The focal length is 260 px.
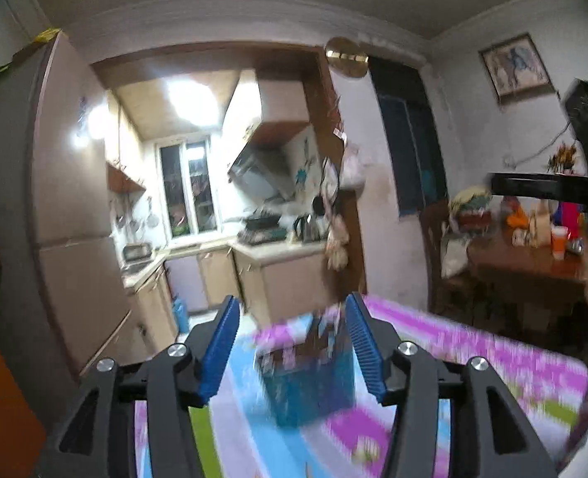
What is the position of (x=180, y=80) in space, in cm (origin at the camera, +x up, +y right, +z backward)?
(135.6, -96.7, -171.6)

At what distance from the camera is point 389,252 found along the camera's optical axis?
5.259 feet

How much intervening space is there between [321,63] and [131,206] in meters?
2.76

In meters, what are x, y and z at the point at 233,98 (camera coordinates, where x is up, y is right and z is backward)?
(1.373, -0.590, -2.172)

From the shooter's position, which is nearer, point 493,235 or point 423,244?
point 493,235

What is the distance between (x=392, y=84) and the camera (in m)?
1.72

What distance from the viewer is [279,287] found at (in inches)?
64.24

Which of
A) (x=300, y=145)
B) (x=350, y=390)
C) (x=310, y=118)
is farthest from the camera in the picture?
(x=300, y=145)

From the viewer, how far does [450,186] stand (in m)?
2.00

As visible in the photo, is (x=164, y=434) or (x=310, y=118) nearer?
(x=164, y=434)

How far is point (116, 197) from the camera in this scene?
97.21 inches

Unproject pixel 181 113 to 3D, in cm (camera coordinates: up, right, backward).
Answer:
(139.1, -124.2, -239.1)

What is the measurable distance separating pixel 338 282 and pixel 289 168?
3.674 ft

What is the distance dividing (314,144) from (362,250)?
32.42 inches

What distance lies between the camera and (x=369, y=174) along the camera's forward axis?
151.5 centimetres

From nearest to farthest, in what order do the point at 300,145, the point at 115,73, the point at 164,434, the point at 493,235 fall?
the point at 164,434
the point at 115,73
the point at 493,235
the point at 300,145

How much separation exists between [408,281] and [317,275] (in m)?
0.67

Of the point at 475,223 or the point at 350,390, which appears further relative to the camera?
the point at 475,223

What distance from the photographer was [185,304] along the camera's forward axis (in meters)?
2.72

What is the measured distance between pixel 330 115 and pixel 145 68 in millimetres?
1188

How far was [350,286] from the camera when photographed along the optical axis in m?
1.66

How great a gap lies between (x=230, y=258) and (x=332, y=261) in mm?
1601

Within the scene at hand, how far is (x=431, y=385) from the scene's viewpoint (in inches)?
2.22
